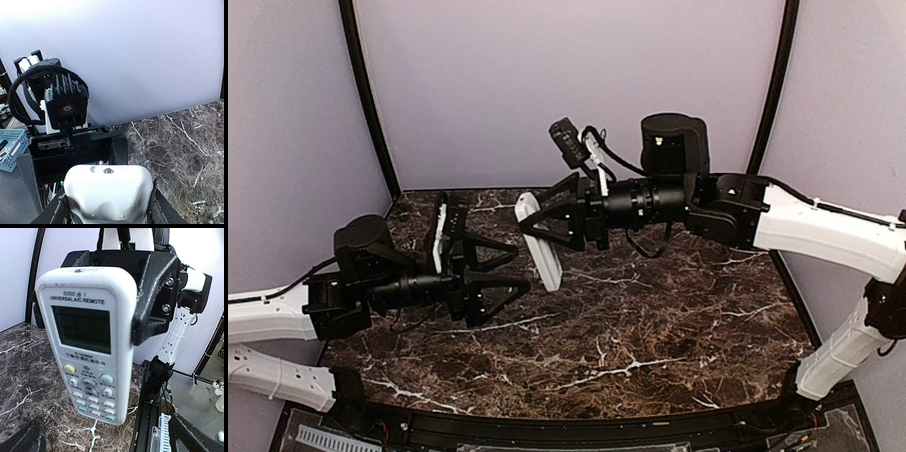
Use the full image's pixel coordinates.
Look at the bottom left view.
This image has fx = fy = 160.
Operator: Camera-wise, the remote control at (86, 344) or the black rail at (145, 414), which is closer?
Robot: the remote control
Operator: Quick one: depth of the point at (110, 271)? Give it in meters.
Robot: approx. 0.059 meters
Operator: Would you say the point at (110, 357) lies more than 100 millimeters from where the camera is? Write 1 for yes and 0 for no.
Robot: 0
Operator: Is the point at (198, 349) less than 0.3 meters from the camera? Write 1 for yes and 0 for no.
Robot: 0
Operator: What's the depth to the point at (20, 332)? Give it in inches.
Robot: approx. 28.2 inches
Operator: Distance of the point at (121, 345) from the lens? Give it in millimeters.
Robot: approx. 73 millimeters
